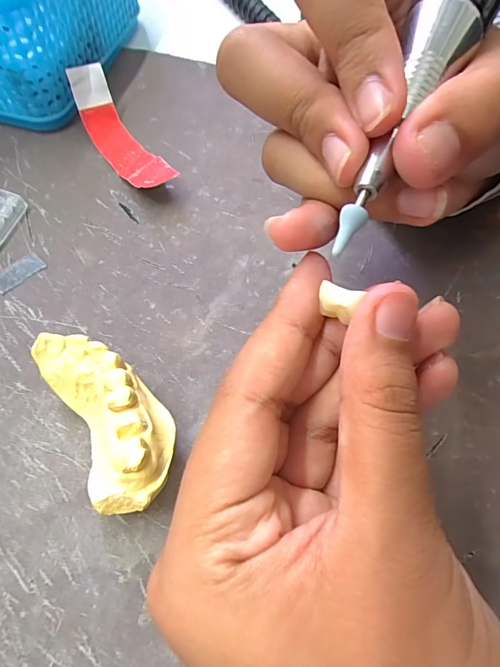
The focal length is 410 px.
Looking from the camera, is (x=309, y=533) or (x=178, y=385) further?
(x=178, y=385)

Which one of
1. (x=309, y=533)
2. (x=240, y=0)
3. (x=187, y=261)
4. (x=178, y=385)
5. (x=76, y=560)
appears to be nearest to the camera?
(x=309, y=533)

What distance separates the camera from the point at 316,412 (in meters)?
0.11

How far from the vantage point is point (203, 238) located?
204mm

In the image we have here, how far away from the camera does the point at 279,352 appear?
0.314 feet

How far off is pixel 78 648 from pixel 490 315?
0.21 m

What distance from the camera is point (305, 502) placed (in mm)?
106

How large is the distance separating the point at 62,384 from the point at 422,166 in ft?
0.46

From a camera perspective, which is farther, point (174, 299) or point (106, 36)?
point (106, 36)

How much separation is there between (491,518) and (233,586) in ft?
0.41

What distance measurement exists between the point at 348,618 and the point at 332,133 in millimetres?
102

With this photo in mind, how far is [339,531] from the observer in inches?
3.27

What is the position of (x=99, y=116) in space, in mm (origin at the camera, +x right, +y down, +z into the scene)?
(-82, -118, 224)

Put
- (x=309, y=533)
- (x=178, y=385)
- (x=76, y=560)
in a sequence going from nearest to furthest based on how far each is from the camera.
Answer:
(x=309, y=533), (x=76, y=560), (x=178, y=385)

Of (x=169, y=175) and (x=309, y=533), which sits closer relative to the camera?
(x=309, y=533)

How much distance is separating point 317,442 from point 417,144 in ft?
0.25

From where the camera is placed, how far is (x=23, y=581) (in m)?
0.14

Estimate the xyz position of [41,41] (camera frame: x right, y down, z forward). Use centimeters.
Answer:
(-9.9, -13.8, 19.5)

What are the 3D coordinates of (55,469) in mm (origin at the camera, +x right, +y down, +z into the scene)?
(-73, 51, 155)

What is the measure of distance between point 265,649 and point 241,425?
4.0 cm

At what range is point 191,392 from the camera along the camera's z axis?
0.559ft

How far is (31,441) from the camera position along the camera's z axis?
0.16 meters

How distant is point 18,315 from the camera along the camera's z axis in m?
0.18
